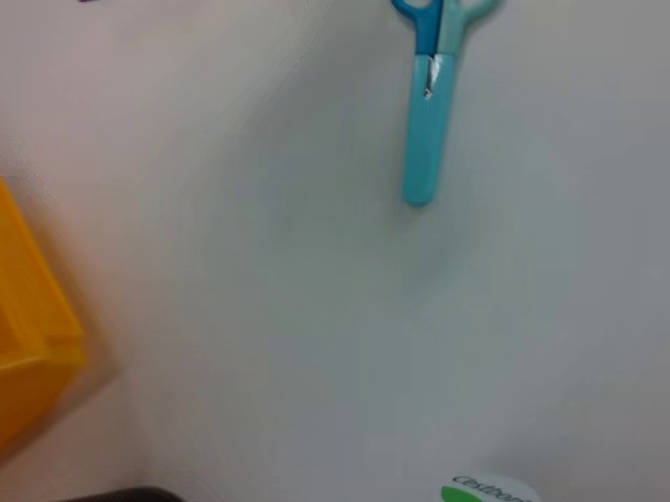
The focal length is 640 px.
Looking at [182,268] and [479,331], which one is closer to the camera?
[479,331]

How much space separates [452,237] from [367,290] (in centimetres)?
4.4

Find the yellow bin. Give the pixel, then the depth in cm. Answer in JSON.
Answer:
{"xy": [26, 357], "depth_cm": 25.3}

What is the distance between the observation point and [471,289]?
0.898 feet

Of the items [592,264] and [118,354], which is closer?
[592,264]

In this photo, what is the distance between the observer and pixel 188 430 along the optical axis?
302 millimetres

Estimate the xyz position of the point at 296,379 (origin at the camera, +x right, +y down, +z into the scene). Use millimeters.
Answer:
(-14, 57, 290)

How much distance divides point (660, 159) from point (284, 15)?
195 mm

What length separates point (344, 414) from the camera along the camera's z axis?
27.9 cm

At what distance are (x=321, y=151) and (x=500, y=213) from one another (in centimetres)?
9.2

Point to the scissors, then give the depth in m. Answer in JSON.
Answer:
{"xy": [429, 105], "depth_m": 0.294}

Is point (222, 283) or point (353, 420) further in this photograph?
point (222, 283)

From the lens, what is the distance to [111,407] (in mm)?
319

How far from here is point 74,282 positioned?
343mm

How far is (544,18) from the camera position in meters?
0.289

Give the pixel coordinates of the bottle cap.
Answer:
(487, 489)

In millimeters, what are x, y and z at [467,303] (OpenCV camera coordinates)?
(60, 22, 273)

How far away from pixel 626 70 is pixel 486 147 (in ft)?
0.213

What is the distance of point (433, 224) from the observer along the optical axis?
0.286 m

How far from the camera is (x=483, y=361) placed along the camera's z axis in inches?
10.45
